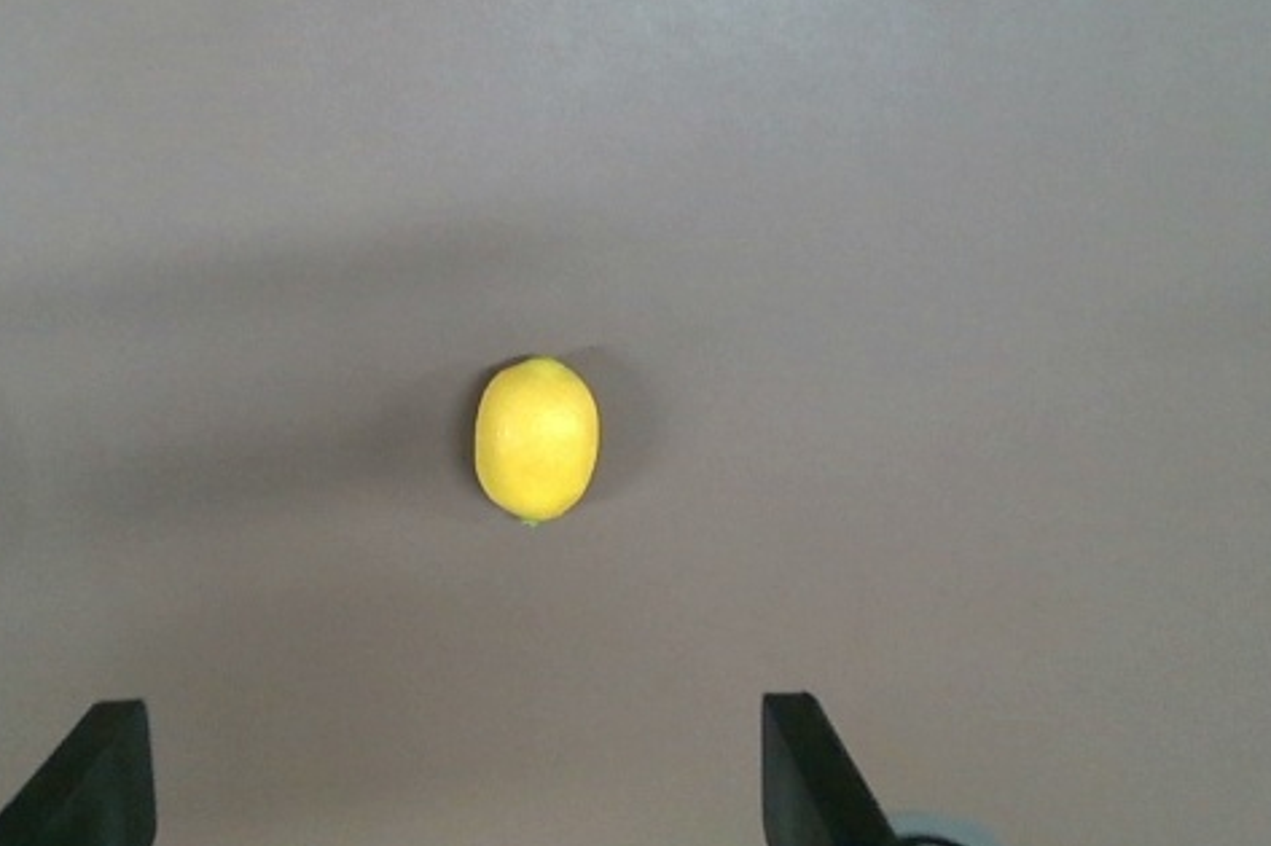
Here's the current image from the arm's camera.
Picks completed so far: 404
I'm about to grab the lemon @ (538, 439). How wide is it? I need it in centimeters. Return JSON.
Answer:
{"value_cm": 6.4}
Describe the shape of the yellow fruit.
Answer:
Oval
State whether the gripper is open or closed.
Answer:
Open
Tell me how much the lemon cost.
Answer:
Can't tell from the photo
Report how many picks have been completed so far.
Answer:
404 picks
Let me know the depth of the lemon @ (538, 439). I need it in centimeters. Return JSON.
Answer:
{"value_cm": 51.2}
